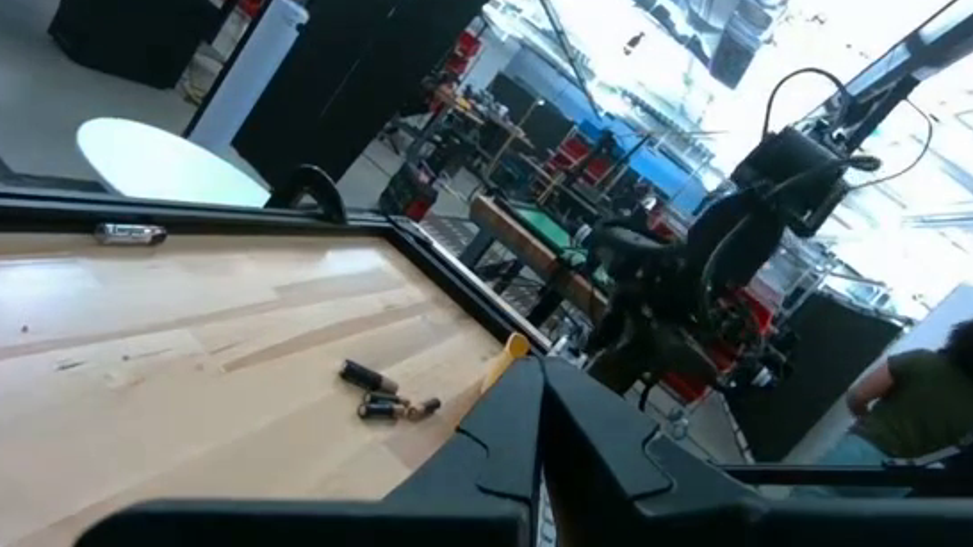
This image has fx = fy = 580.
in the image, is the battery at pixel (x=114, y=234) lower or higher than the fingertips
The battery at pixel (x=114, y=234) is higher in the image.
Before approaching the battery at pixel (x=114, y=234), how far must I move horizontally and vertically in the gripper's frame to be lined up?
It's 272 millimeters to the left and 46 millimeters down in the gripper's frame.
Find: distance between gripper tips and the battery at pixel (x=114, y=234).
The battery at pixel (x=114, y=234) is 397 millimeters away.
